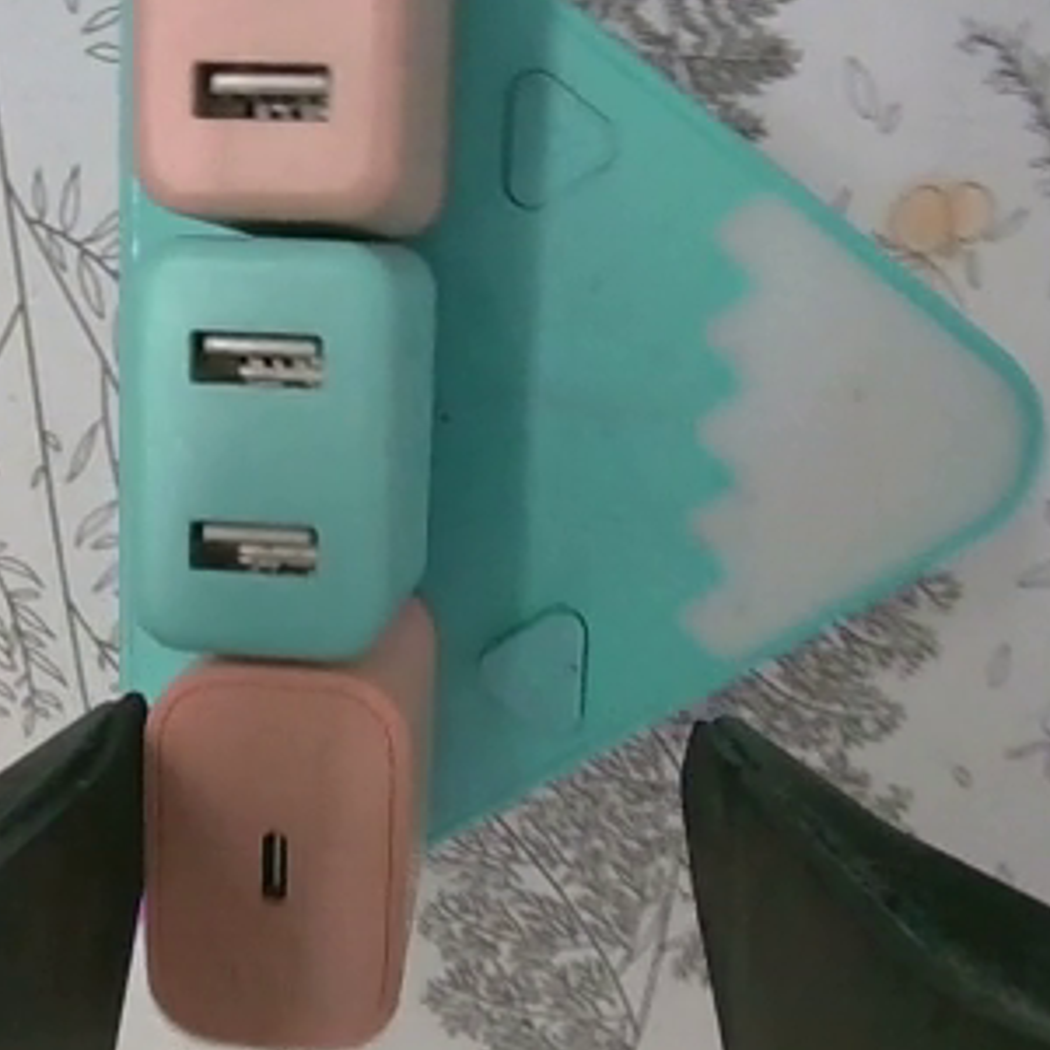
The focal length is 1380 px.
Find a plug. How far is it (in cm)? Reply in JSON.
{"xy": [281, 351], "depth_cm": 12.8}
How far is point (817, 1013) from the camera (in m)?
0.099
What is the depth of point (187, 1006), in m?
0.144
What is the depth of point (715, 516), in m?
0.176
